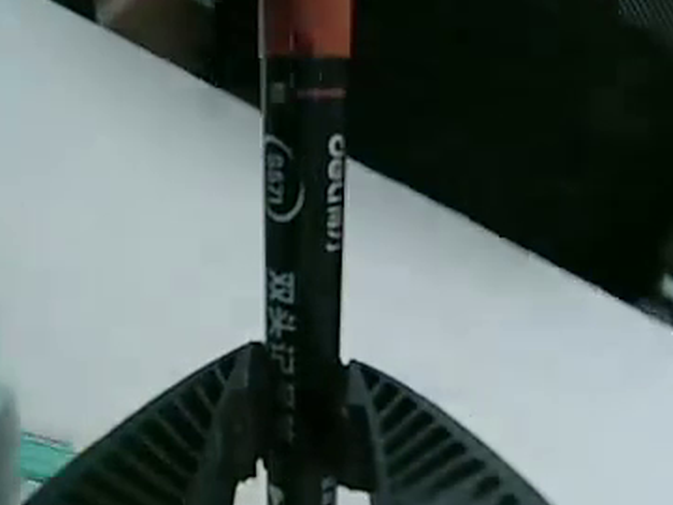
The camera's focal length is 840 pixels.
distance from camera to the slim round marker at (305, 70)? Reply in plain English. Looking through the camera, the slim round marker at (305, 70) is about 121 mm away.
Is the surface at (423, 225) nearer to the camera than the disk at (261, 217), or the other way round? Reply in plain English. This photo doesn't show any disk.
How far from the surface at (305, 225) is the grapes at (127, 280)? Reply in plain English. This photo doesn't show any grapes.
is the surface at (17, 57) closer than 1000 mm to the camera Yep
